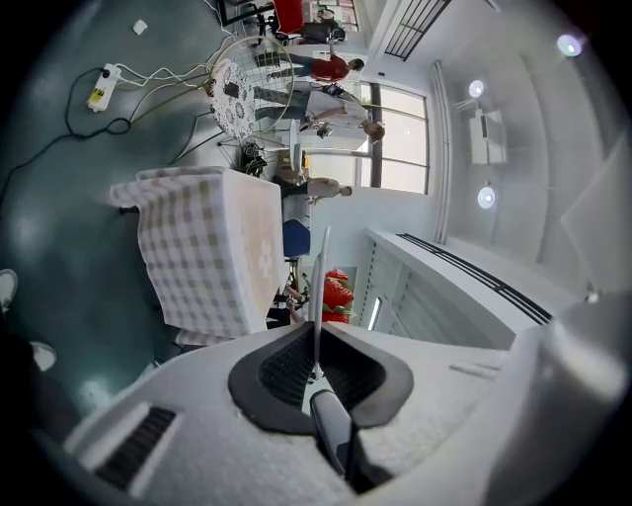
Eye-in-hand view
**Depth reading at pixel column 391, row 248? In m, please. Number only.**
2.79

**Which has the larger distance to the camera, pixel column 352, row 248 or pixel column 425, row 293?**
pixel column 352, row 248

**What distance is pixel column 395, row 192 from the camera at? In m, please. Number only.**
3.89

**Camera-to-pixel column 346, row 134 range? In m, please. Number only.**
2.62

